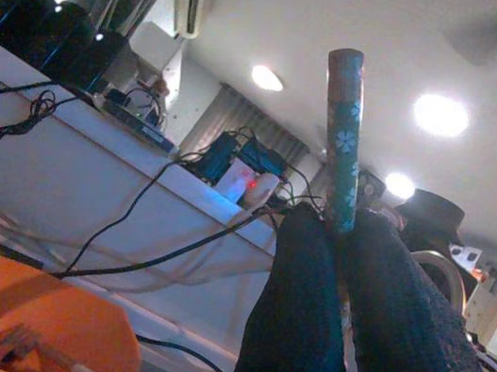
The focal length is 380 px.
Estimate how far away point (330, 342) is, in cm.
6.1
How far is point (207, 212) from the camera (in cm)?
52.2
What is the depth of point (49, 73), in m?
0.502
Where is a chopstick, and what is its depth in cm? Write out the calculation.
Position in the image: (343, 136)
Edges: (342, 234), (345, 49)
Size in pixels = √((345 - 342)² + (234 - 49)²) = 185 px
Real size ≈ 4.1 cm
Depth = focal length · real size / size in pixels = 380 · 4.1 / 185 = 8.4 cm
